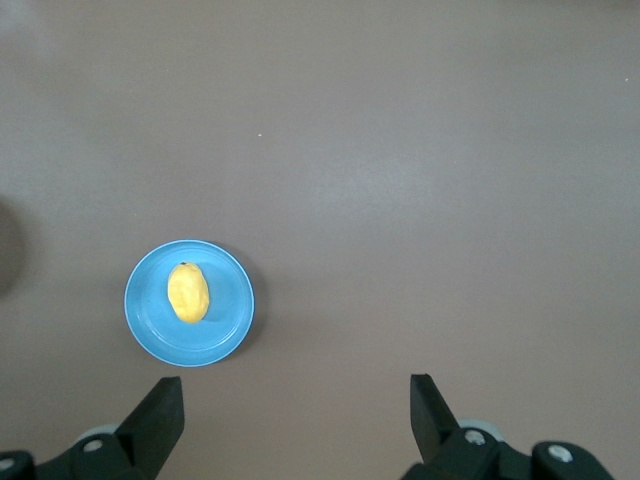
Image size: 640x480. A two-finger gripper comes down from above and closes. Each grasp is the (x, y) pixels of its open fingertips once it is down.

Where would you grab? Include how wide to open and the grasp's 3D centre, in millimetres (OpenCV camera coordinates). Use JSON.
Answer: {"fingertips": [[162, 296], [220, 287]], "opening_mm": 89, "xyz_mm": [-197, 76, 581]}

